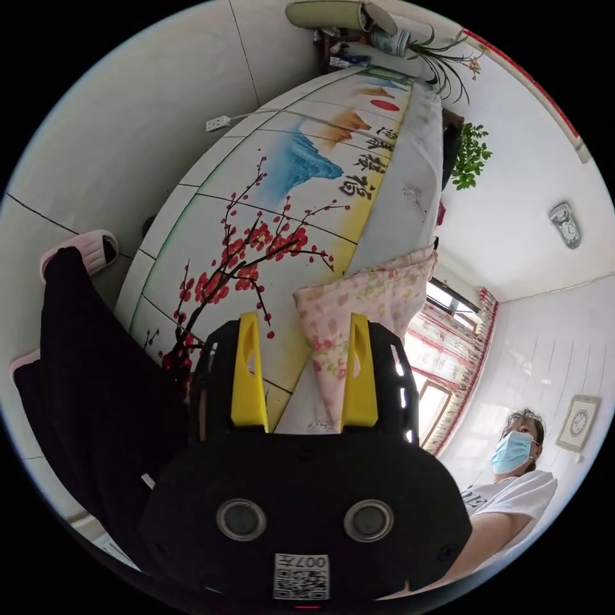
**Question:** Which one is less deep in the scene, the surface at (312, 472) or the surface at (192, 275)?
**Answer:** The surface at (312, 472)

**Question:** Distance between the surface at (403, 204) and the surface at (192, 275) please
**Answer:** About 13.1 inches

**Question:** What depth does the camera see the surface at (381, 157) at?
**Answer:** About 9.4 inches

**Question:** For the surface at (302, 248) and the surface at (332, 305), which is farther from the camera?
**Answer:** The surface at (302, 248)

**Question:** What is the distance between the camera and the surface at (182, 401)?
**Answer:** About 8.2 inches

